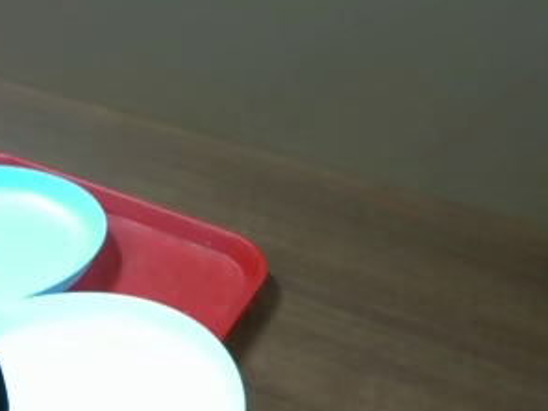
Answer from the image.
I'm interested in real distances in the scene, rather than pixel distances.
| the point at <121, 234> distance from the point at <480, 286> | 11.4 in |
| camera-to-point at <47, 217> distance | 18.7 in |
| depth of the point at <121, 234> | 18.5 in |
| far object the point at <102, 315> vs the point at <228, 254> | The point at <228, 254> |
| depth of the point at <26, 352> | 13.4 in |
| the point at <480, 286> observed depth | 19.3 in |
| the point at <228, 254> / the point at <102, 315> distance | 5.2 in |
| the point at <419, 187> distance to camera | 24.6 in |
